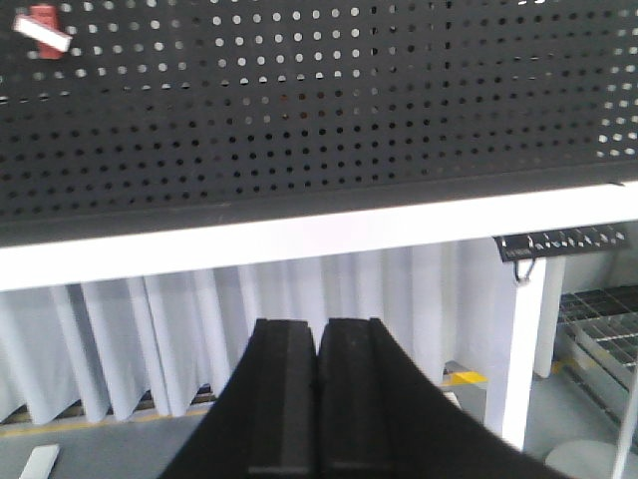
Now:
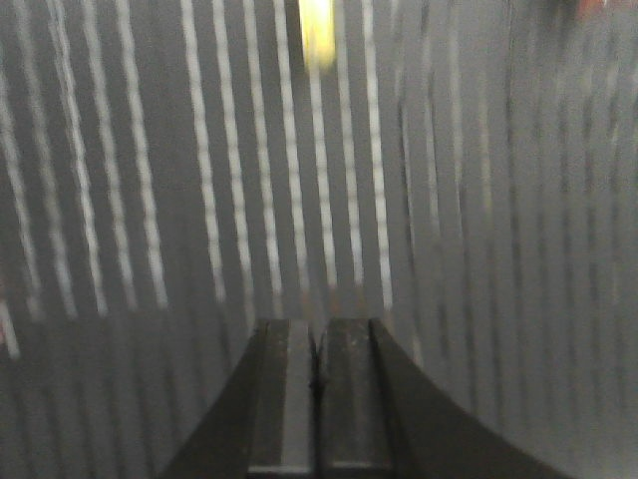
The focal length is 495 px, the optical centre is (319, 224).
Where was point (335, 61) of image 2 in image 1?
out of view
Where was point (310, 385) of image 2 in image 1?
on the gripper
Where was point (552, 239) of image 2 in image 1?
out of view
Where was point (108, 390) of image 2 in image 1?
[137, 64]
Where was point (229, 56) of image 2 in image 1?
out of view
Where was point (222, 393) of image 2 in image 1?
on the gripper
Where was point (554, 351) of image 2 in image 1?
[452, 58]
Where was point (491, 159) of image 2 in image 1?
out of view
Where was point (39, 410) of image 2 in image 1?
[90, 75]
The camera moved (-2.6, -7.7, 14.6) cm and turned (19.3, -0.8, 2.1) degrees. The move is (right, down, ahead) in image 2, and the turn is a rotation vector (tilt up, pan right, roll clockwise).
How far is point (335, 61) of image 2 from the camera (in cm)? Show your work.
Same point in image 1: out of view, so can't triangulate
Estimated depth ≈ 27.6 cm
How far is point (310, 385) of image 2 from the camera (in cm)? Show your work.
Same point in image 1: it moves with the camera, so can't triangulate
Estimated depth ≈ 8.8 cm
